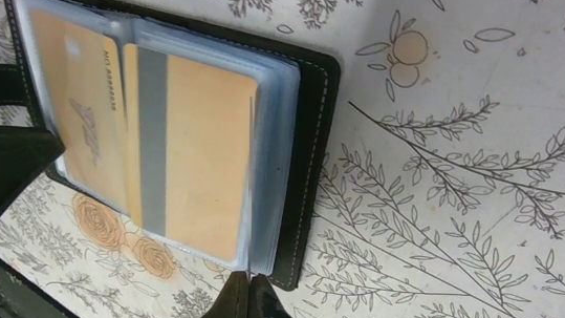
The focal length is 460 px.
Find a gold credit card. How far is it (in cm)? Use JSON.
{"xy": [77, 51], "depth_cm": 18.5}
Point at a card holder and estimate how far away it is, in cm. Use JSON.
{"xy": [318, 65], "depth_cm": 14.5}
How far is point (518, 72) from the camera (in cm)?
12.2
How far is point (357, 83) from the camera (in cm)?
14.5
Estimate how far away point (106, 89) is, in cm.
18.6
